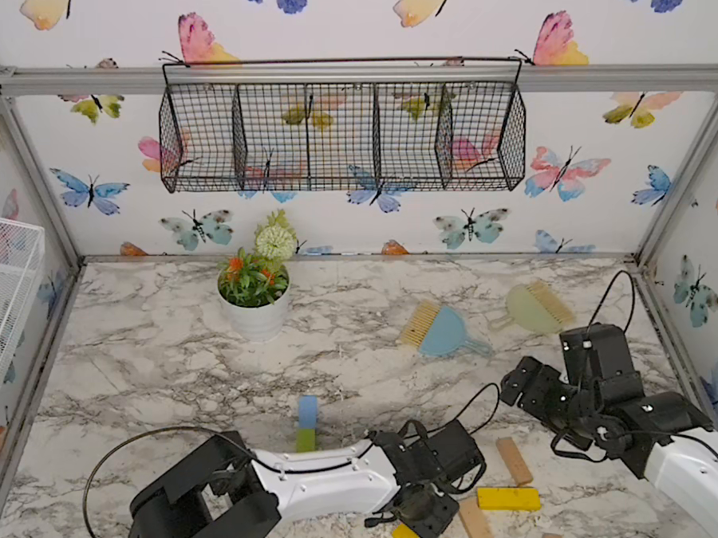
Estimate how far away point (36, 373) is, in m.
1.120
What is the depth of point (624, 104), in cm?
102.1
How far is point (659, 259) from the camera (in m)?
1.234
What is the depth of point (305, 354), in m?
1.082
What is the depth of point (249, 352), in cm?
108.4
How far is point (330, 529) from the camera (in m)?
0.886
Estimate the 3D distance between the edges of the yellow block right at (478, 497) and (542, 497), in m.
0.095
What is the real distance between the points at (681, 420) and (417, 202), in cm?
70.9
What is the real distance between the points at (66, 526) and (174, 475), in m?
0.479
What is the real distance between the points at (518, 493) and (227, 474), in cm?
54.5
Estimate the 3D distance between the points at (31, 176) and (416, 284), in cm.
74.0
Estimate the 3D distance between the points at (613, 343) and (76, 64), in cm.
88.6
